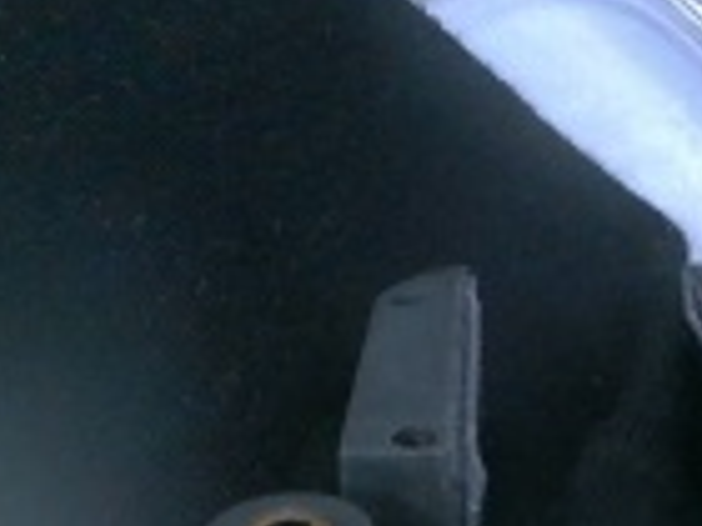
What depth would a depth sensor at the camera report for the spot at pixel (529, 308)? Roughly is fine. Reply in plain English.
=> The spot at pixel (529, 308) sits about 4 in away.
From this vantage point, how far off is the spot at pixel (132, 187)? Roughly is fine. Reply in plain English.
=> It's 4 in away.
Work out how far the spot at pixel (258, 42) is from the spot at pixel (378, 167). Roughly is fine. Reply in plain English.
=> I get 1 in.
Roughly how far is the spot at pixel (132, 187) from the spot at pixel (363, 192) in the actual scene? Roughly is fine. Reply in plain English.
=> Somewhere around 1 in.
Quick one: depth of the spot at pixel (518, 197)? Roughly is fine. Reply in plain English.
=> 4 in or so.
